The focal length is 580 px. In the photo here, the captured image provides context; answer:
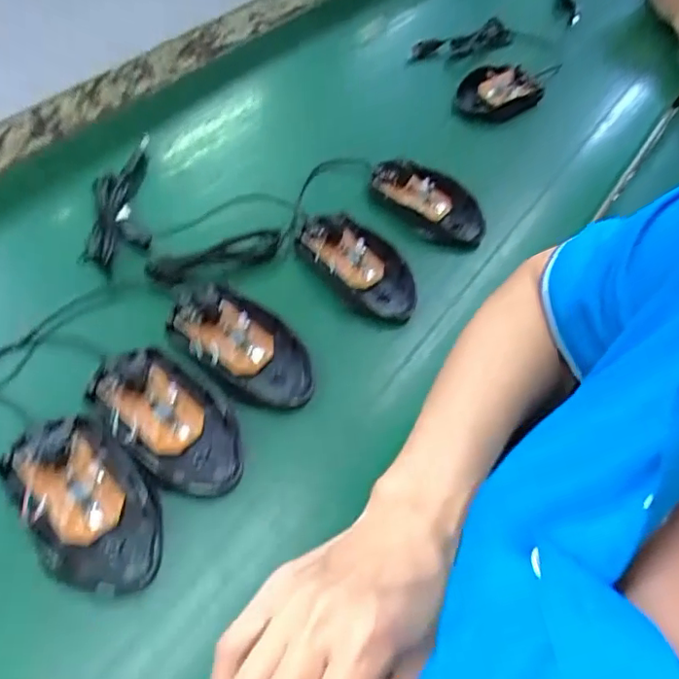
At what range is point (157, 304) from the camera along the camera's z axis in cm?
42.7

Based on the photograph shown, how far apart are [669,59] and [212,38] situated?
0.566m

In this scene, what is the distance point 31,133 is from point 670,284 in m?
0.492

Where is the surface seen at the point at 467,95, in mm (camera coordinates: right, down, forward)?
(136, -260, 622)

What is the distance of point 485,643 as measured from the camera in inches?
8.29

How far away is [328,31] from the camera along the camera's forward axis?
646 millimetres

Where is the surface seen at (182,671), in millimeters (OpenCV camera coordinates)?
(-142, 300, 527)

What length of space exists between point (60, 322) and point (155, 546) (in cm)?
16.7

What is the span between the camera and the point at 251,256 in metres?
0.460

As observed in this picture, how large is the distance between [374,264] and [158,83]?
0.270 m

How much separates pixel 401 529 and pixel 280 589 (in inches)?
2.47

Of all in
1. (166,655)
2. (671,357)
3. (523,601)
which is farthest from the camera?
(166,655)

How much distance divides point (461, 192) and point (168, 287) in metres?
0.286

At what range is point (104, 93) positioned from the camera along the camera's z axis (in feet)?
1.767

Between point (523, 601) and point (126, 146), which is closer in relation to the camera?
point (523, 601)

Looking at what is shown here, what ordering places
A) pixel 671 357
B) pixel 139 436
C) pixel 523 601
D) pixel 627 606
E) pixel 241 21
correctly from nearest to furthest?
pixel 627 606 < pixel 523 601 < pixel 671 357 < pixel 139 436 < pixel 241 21

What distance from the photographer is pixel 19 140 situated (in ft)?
1.583

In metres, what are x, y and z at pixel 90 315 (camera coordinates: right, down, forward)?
(-0.174, -0.017, 0.410)

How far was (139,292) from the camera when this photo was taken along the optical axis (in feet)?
1.397

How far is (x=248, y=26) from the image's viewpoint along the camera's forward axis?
2.007 ft

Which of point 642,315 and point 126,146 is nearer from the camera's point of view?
point 642,315

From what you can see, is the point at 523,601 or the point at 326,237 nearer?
the point at 523,601

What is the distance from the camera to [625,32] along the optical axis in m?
0.726
